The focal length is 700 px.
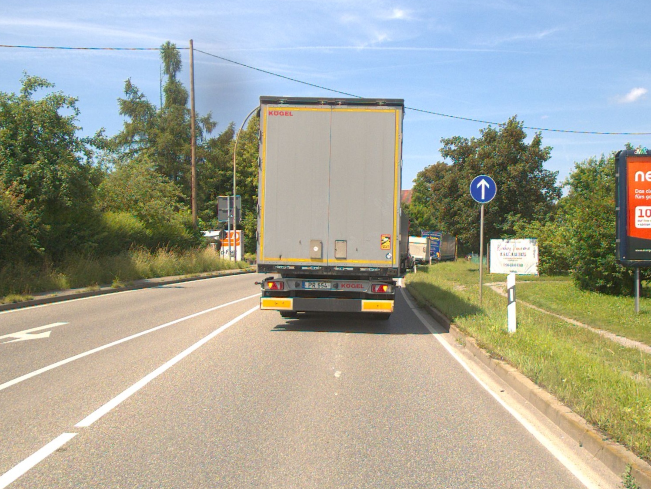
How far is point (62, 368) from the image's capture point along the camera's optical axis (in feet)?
28.5

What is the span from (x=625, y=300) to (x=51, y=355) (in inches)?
691

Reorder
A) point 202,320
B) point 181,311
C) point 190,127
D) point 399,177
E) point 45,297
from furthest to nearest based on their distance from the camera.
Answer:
point 190,127, point 45,297, point 181,311, point 202,320, point 399,177

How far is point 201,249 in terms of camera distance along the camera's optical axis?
35634mm

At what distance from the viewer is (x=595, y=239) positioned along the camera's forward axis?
23835 millimetres

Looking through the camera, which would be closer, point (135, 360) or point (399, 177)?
point (135, 360)

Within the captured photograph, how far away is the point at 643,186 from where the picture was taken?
1772cm

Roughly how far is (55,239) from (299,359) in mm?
15605

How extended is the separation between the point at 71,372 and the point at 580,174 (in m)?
69.9

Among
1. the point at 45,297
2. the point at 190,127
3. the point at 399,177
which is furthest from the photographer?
the point at 190,127

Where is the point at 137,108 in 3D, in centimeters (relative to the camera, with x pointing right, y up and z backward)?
(-1201, 830, -4542)

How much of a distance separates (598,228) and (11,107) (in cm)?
1980

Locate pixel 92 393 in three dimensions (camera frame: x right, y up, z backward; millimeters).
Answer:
(-2384, -1452, -7283)

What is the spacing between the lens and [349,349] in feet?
34.1

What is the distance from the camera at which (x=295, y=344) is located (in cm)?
1102

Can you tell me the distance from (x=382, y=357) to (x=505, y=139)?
33.4 metres

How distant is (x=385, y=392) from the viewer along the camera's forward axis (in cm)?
736

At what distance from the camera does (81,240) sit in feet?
79.1

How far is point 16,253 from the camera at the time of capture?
64.5ft

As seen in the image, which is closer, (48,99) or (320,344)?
(320,344)

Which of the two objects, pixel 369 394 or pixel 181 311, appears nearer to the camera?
pixel 369 394

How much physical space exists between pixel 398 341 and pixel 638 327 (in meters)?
6.95

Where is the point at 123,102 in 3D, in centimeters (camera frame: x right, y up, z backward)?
(-1325, 883, -4652)
